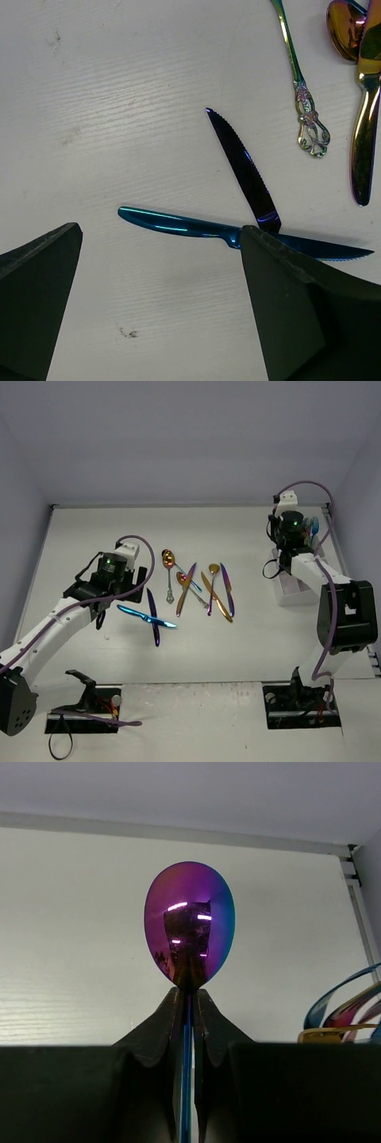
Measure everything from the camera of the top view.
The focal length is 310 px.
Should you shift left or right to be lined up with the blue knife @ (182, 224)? Right
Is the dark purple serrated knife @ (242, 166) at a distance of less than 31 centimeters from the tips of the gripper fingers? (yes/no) Yes
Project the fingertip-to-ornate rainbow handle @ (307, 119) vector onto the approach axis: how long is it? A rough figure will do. Roughly 13 centimeters
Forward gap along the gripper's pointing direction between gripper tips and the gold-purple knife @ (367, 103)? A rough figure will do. Roughly 14 centimeters
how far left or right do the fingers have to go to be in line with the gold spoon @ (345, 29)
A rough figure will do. 14 centimeters right
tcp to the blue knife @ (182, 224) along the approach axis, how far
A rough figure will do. Roughly 7 centimeters
